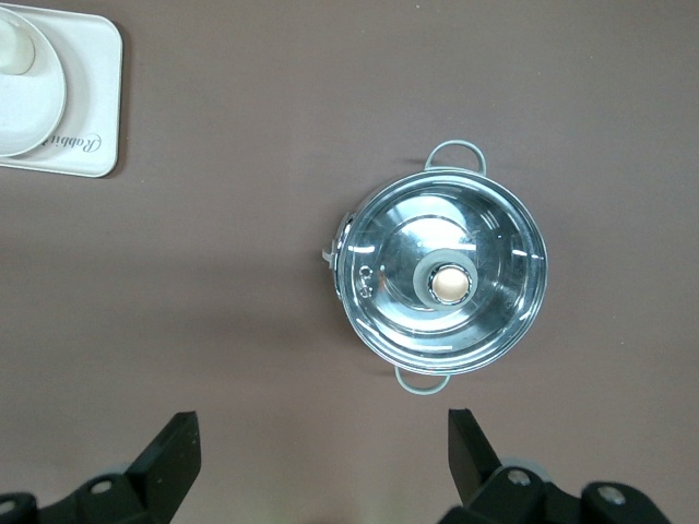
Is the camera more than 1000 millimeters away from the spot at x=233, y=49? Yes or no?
no
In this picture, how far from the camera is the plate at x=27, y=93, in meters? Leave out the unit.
0.598
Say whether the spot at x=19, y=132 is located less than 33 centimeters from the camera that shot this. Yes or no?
no
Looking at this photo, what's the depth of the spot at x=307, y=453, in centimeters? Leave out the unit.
66.4
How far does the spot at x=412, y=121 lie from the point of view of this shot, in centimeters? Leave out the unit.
58.9
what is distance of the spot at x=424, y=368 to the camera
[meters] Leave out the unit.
0.502
